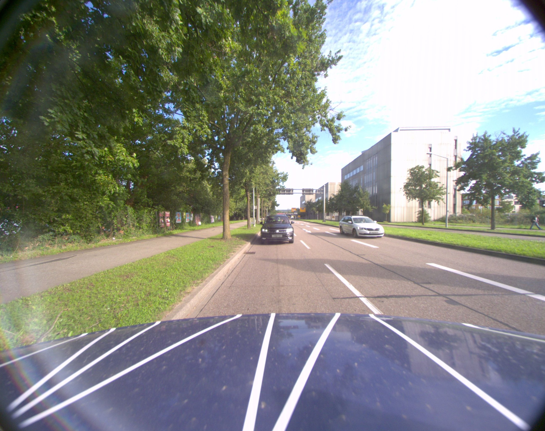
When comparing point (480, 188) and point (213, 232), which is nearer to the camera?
point (213, 232)

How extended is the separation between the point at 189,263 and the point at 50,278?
10.5ft

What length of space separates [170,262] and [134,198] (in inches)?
330

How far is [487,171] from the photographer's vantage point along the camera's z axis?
65.0 ft

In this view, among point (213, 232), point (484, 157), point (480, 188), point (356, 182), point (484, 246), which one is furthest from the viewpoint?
point (356, 182)

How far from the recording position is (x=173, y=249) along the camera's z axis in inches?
358

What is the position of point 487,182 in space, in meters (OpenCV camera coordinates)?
(21.44, -3.48, 19.17)

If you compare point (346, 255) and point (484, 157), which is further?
point (484, 157)

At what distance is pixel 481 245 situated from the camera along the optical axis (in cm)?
807

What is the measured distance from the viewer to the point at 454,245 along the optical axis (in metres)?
8.68

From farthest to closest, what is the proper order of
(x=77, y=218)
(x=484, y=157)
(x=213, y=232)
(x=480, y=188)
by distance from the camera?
(x=480, y=188) → (x=484, y=157) → (x=213, y=232) → (x=77, y=218)

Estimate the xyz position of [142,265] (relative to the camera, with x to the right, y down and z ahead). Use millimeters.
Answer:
(-4184, 1514, 6105)

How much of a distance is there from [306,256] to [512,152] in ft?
86.5

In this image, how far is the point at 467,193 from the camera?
24.2 m

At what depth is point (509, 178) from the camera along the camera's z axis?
18.4 m

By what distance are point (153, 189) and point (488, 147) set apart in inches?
1317

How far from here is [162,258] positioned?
276 inches

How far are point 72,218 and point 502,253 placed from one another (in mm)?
15695

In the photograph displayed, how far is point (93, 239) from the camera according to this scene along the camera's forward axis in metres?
7.93

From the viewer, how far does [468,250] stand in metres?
7.59

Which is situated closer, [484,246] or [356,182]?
[484,246]

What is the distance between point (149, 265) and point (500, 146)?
3120cm

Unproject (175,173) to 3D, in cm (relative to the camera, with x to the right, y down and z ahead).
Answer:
(-760, -339, 1478)
